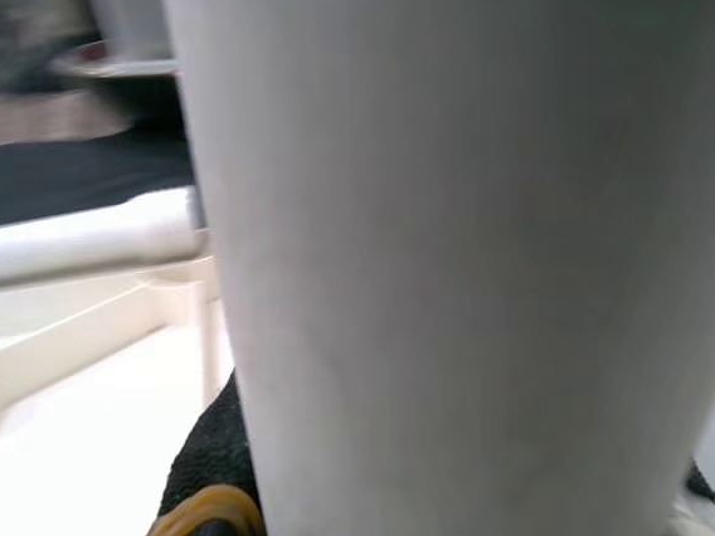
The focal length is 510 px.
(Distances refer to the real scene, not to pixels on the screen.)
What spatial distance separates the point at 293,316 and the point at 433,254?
0.055ft

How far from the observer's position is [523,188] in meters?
0.04

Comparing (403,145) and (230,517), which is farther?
(230,517)

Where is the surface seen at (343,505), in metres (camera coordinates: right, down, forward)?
(-0.002, 0.029, 0.062)

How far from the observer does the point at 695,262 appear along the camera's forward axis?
0.05 m

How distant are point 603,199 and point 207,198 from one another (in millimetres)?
40

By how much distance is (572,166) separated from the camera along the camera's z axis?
0.139ft

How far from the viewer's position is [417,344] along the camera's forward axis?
0.163ft

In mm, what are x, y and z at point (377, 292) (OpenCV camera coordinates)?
(2, 2, 49)

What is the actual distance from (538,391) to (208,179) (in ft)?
0.13

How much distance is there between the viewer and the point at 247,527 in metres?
0.07

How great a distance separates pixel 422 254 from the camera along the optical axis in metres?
0.05

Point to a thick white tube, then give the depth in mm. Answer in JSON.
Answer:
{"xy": [457, 276], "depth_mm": 46}

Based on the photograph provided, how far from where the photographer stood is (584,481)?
0.06 metres

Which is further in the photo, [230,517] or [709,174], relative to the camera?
[230,517]

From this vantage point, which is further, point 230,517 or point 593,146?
point 230,517

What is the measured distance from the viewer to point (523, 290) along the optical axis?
0.05 m
